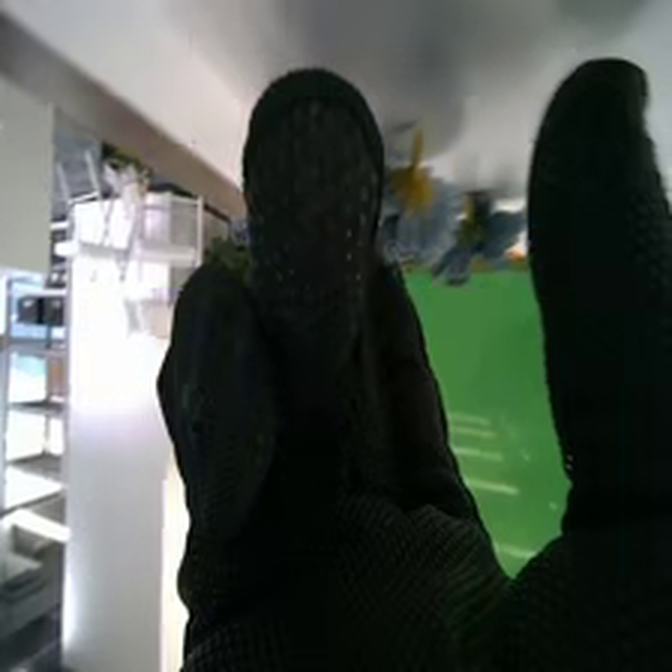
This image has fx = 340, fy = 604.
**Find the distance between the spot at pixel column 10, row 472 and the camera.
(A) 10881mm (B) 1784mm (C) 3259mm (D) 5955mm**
(C)

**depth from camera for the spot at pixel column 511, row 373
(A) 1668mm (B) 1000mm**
(B)

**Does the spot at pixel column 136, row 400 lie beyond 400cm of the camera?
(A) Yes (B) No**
(B)

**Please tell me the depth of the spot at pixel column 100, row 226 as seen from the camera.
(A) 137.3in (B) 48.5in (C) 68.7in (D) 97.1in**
(D)

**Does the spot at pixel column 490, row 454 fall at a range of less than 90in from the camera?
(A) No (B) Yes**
(B)

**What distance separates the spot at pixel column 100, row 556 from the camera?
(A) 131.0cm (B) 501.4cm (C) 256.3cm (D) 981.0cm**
(C)

